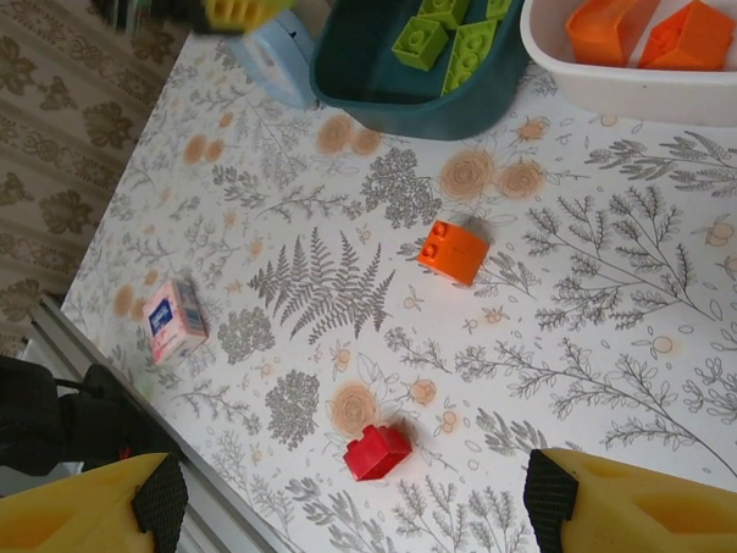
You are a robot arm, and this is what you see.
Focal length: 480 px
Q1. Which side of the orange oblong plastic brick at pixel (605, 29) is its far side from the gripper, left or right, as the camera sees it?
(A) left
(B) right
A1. B

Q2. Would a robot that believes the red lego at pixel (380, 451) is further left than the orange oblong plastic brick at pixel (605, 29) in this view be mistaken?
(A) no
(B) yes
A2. A

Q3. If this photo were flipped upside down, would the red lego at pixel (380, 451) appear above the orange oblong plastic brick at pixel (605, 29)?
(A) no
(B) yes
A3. B

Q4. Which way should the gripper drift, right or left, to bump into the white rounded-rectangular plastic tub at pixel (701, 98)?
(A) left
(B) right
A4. B

